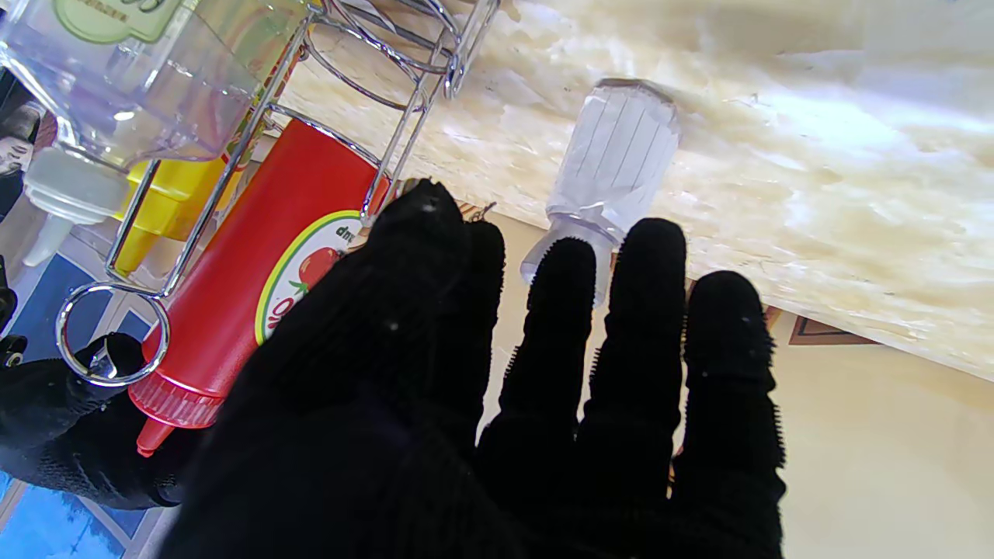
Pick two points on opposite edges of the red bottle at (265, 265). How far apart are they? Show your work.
Actual span ≈ 15.3 cm
Opposite edges: (141, 453), (344, 146)
Span in pixels = √((344 - 141)² + (453 - 146)²) = 368 px
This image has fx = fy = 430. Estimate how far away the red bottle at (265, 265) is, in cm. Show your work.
Distance = focal length · actual span / span in pixels = 430 · 15.3 / 368 = 17.9 cm
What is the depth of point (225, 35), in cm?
12.3
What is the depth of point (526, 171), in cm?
31.6
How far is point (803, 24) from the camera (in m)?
0.12
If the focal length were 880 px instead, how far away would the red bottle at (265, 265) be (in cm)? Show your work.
Distance = focal length · actual span / span in pixels = 880 · 15.3 / 368 = 36.6 cm
